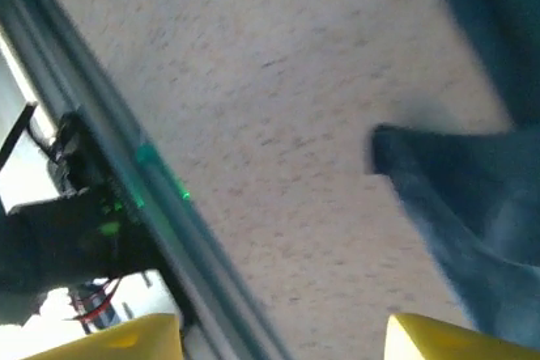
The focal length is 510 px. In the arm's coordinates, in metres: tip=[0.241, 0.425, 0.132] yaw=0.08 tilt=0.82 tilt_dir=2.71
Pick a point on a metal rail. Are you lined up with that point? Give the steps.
Metal rail: at (136, 169)
Going straight down, the gripper lands at: (509, 223)
Gap right in the picture ≈ -0.263 m
Gap up in the picture ≈ -0.005 m (measured parallel to the ground, though from here the point appears above the landing spot)
Picture right, in the arm's axes = (cos(yaw), sin(yaw)) = (cos(0.08), sin(0.08)) = (0.997, 0.080)
Picture up, in the arm's axes = (-sin(yaw), cos(yaw)) = (-0.080, 0.997)
Move = gap right · picture right + gap up · picture up = -0.263 · (0.997, 0.080) + (-0.005) · (-0.080, 0.997) = (-0.262, -0.026) m
New position = tip + move = (0.241, 0.425) + (-0.262, -0.026) = (-0.021, 0.399) m
Length of the move = √((-0.262)² + (-0.026)²) = 0.263 m
Lined up (within 0.02 m)? 0.263 ≥ 0.02, so no
